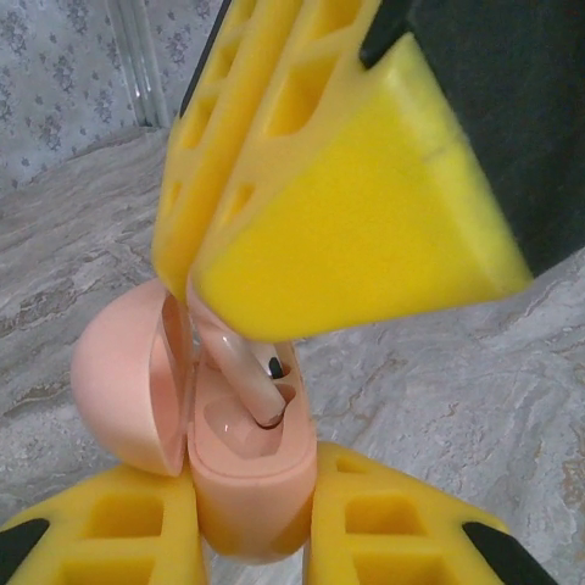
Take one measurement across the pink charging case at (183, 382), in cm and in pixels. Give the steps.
True span ≈ 4.4 cm
Edge pixels: (104, 309), (310, 499)
Apparent span = √((310 - 104)² + (499 - 309)²) = 280 px
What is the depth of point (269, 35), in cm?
7.3
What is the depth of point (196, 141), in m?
0.09
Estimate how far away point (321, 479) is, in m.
0.07
